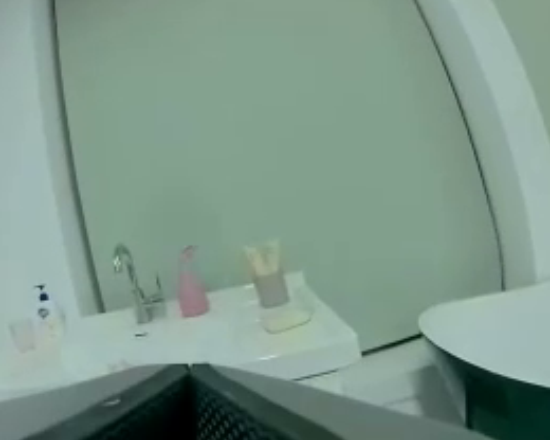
Operator: Where in the image can you see the dish? Answer n/a if you can't see it.
Robot: x=282, y=316
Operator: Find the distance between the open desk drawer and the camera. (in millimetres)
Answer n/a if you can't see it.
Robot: n/a
